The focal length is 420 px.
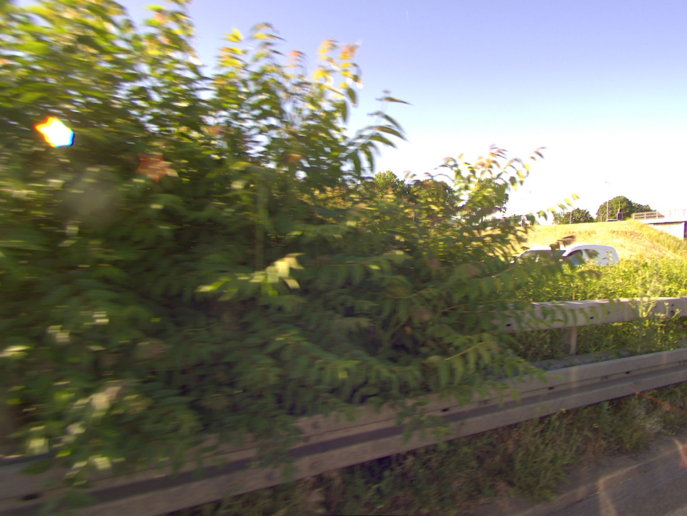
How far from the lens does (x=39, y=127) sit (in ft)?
5.93

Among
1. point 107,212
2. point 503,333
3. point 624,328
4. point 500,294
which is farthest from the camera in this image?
point 624,328

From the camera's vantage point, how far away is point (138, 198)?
178 cm

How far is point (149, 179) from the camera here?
1767 mm

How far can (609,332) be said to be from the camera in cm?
405

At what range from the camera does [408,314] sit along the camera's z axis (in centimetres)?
223

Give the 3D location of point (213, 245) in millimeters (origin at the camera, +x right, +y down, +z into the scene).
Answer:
(-577, -53, 1927)

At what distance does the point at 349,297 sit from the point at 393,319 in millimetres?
477

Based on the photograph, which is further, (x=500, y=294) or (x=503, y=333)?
(x=500, y=294)

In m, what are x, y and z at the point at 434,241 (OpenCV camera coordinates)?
(0.52, -0.09, 2.38)

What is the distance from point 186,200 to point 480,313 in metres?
1.55

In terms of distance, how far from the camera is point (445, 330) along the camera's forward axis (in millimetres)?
2209

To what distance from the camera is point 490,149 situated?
252cm

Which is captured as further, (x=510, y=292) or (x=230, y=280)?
(x=510, y=292)

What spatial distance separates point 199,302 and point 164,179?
0.58 m

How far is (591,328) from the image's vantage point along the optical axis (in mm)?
3894

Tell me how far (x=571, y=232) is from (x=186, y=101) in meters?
2.10

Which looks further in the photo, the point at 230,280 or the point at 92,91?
the point at 92,91

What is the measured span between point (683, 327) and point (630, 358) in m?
1.59

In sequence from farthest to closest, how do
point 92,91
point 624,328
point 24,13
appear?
point 624,328 > point 92,91 > point 24,13

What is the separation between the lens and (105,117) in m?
1.84

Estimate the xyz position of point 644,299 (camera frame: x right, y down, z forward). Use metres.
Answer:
(2.63, 0.35, 3.54)

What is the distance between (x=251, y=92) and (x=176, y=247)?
784 mm
